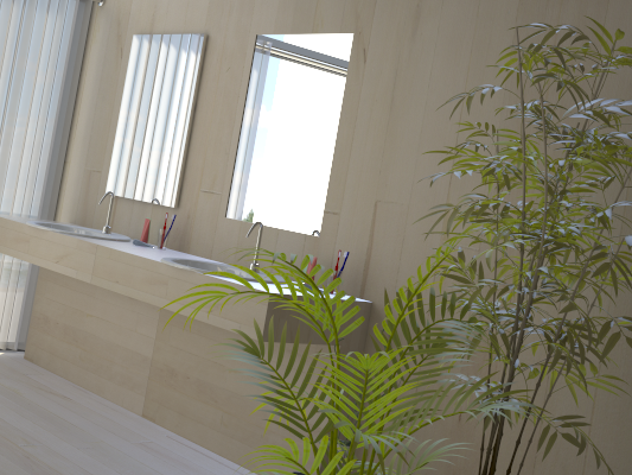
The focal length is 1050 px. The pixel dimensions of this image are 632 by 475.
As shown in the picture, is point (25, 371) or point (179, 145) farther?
point (25, 371)

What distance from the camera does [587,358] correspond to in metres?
3.42

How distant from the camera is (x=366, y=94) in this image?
427cm

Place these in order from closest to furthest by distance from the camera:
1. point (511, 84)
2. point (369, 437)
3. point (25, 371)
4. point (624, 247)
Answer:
point (369, 437)
point (624, 247)
point (511, 84)
point (25, 371)

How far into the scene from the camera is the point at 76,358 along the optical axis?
5.43m

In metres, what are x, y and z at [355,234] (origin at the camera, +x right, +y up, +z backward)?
(0.16, 0.01, -4.24)

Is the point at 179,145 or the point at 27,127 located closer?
the point at 179,145

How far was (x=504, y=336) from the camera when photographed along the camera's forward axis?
2.89m

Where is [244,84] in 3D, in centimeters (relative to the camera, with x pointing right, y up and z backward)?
(-33, 71, -486)

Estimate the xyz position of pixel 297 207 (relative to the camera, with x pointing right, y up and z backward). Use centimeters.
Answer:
(-8, 13, -452)

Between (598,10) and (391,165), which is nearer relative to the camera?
(598,10)

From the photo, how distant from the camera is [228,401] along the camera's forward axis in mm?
4498

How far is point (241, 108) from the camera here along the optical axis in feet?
16.0

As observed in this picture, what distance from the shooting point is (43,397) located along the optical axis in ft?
16.4

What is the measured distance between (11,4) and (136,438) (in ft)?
8.18

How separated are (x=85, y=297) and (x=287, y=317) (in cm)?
192

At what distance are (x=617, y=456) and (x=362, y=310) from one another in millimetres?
1147

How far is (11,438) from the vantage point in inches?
164

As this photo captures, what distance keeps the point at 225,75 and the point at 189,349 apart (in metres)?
1.31

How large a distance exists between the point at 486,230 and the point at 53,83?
352 cm

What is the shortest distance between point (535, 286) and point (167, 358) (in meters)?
2.29

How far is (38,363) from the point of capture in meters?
5.70

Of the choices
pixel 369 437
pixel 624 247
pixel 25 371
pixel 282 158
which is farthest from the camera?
pixel 25 371
